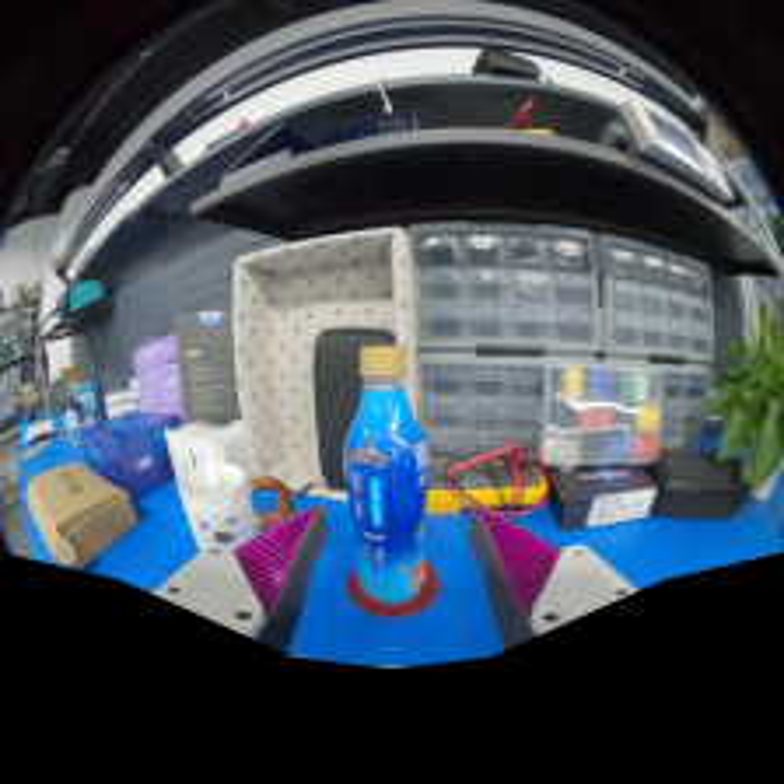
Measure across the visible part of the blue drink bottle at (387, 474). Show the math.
True size: about 5.5 cm
Edge pixels: (348, 474), (428, 474)
Size in pixels = 428 - 348 = 80 px
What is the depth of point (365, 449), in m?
0.19
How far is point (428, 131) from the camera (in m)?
0.24
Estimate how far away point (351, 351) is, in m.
0.36
